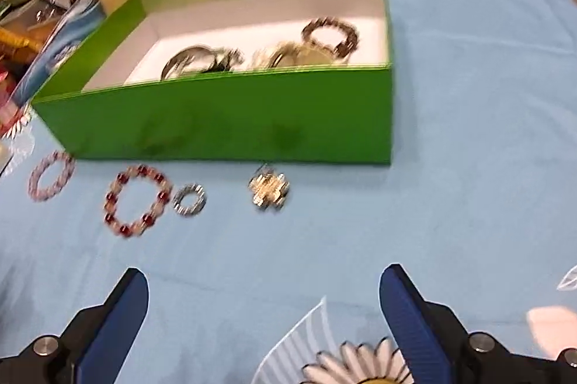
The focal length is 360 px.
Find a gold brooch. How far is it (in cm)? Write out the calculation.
Location: (270, 188)
Endpoints: (251, 179), (285, 199)
Span in the image = sqrt((285 - 251)**2 + (199 - 179)**2) = 39 px
True span ~ 2.4 cm
Depth = focal length * true span / span in the image = 360 * 2.4 / 39 = 22.2 cm
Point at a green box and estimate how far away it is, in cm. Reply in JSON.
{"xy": [328, 114], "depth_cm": 19.4}
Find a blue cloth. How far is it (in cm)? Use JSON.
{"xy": [535, 185], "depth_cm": 18.0}
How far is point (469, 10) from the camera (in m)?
0.322
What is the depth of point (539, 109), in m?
0.215
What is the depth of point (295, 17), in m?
0.355
